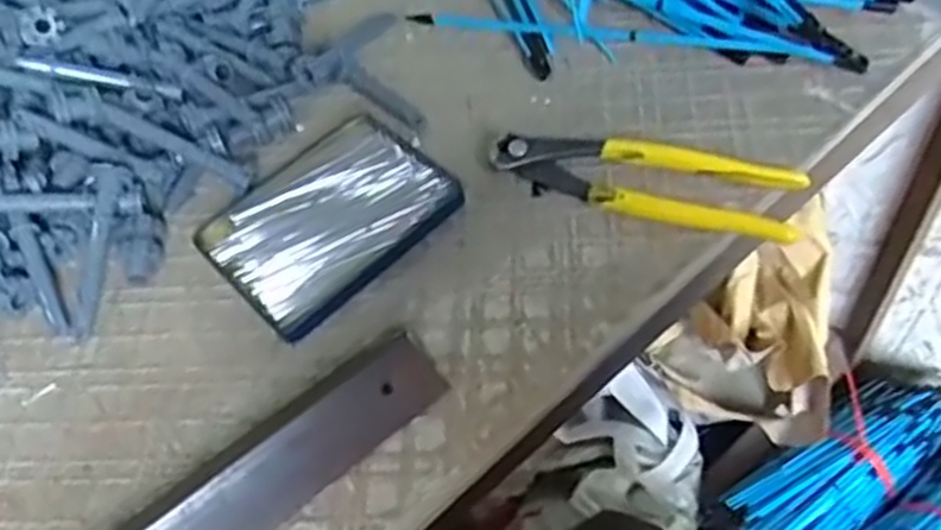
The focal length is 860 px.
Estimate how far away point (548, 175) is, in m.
0.459
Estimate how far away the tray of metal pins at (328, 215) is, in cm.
48.5
